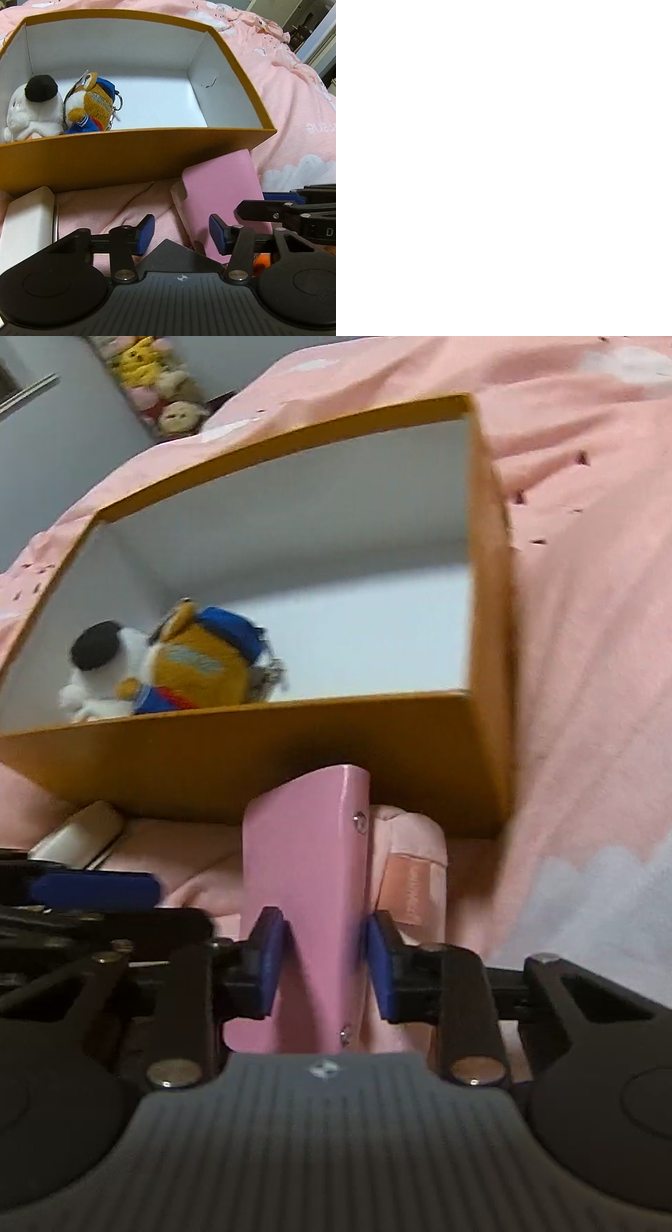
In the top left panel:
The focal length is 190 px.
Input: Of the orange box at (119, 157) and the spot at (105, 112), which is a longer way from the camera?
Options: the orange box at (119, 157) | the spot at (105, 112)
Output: the spot at (105, 112)
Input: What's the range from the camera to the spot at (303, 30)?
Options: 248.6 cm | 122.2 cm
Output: 248.6 cm
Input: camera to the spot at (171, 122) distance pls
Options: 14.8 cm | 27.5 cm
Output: 27.5 cm
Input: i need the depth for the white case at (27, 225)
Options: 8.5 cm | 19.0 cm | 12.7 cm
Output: 12.7 cm
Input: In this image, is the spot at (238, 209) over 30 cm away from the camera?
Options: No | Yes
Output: No
